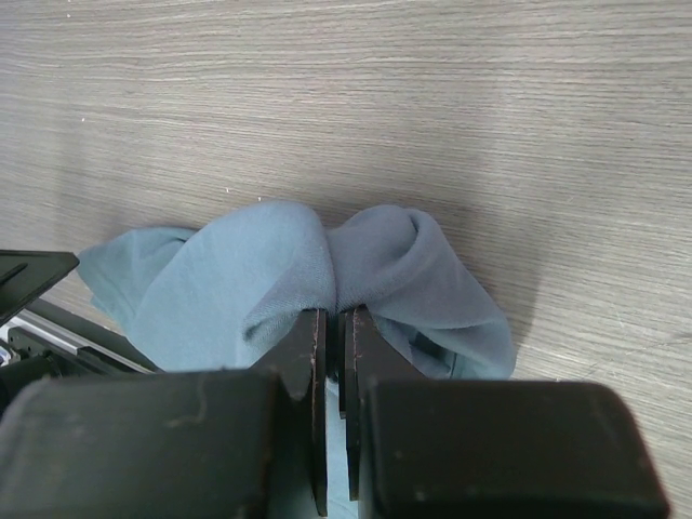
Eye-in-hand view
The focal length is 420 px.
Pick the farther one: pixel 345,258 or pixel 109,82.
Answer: pixel 109,82
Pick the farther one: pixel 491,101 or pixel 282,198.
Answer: pixel 282,198
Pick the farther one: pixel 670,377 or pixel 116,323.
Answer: pixel 116,323
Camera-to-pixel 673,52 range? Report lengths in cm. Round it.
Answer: 21
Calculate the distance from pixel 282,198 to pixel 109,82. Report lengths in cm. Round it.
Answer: 23
